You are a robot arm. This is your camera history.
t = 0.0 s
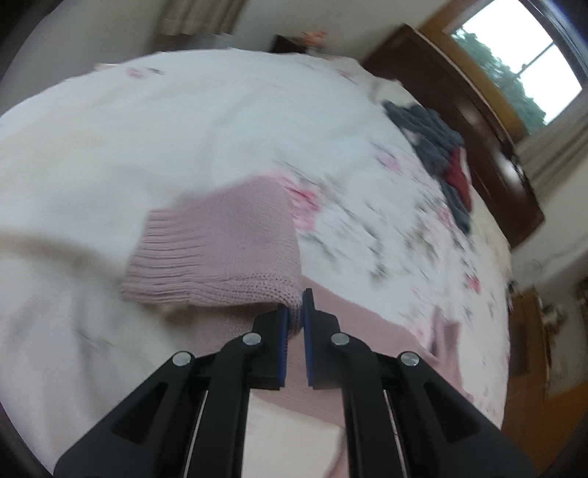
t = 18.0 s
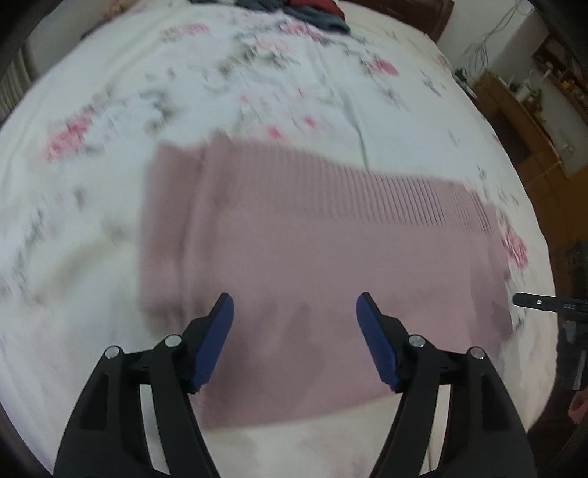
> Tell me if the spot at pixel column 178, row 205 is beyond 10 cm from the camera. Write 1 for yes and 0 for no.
1
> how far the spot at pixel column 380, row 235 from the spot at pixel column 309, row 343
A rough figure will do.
14 cm.
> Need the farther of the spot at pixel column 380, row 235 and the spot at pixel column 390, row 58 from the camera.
The spot at pixel column 390, row 58.
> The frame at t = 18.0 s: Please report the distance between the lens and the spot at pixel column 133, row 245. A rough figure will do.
17 cm.
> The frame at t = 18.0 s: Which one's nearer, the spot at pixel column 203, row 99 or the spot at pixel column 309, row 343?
The spot at pixel column 309, row 343.
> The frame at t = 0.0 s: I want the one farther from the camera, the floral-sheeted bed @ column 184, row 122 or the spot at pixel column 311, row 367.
The floral-sheeted bed @ column 184, row 122.
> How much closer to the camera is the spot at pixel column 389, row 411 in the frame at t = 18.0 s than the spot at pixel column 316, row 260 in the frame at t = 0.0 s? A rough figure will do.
12 cm.
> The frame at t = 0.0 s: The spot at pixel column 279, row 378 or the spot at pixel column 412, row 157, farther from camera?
The spot at pixel column 412, row 157.
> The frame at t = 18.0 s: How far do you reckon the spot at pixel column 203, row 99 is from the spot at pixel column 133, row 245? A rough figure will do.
23 cm.
